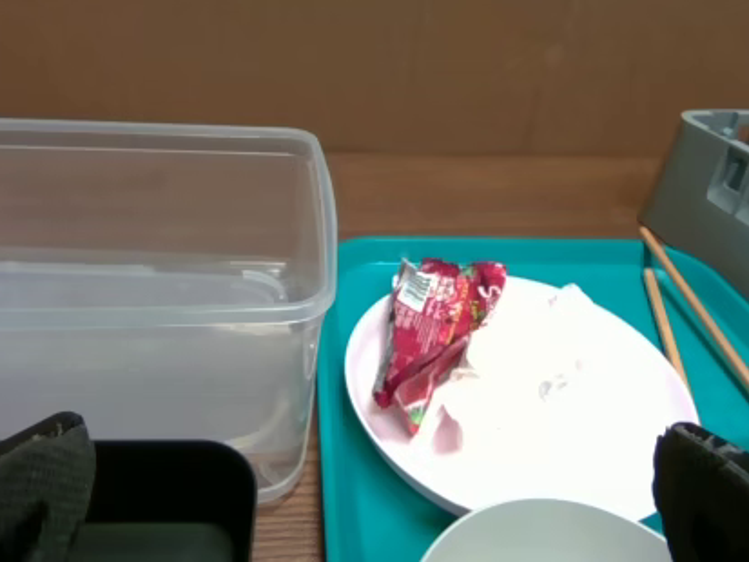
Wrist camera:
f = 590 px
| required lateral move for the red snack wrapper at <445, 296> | Right. |
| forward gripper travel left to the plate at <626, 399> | 18.5 cm. |
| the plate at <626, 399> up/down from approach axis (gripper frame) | Down 15.4 cm. |
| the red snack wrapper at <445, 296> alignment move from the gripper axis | Right 4.1 cm, then down 11.6 cm. |
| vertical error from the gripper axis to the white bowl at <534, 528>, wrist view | Down 12.0 cm. |
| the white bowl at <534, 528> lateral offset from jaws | Right 5.9 cm. |
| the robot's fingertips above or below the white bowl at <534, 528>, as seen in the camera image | Above. |
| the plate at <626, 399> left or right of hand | Right. |
